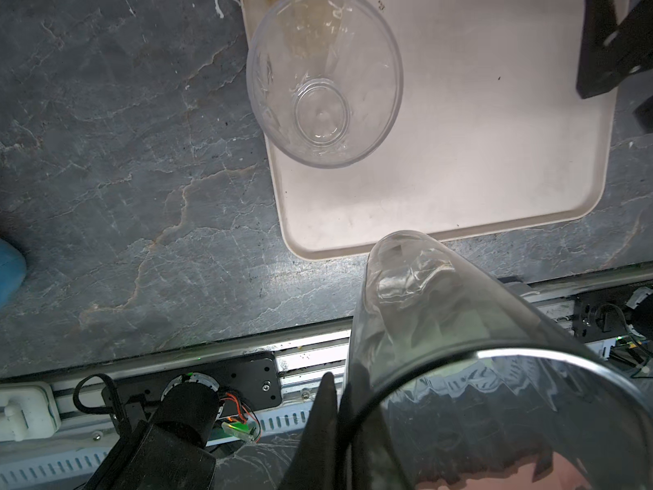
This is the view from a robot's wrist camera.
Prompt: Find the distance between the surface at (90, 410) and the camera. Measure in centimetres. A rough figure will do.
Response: About 33 centimetres

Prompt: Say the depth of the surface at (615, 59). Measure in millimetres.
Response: About 124 millimetres

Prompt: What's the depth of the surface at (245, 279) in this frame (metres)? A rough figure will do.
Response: About 0.32 metres

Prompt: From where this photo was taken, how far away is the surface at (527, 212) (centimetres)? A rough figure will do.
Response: About 31 centimetres

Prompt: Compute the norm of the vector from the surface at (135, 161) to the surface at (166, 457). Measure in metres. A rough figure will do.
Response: About 0.26 metres

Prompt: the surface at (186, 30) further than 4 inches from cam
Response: Yep

